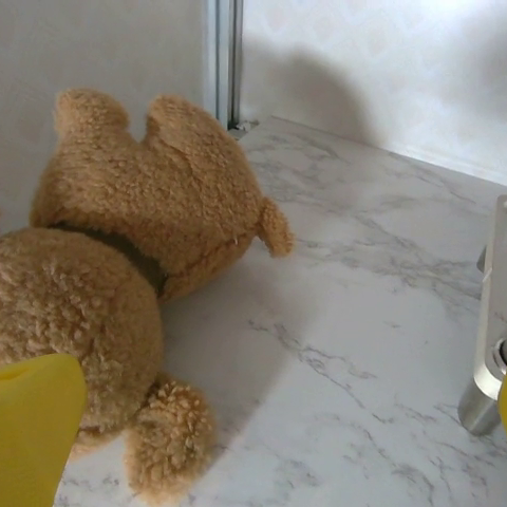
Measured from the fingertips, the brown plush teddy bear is 6.7 inches away.
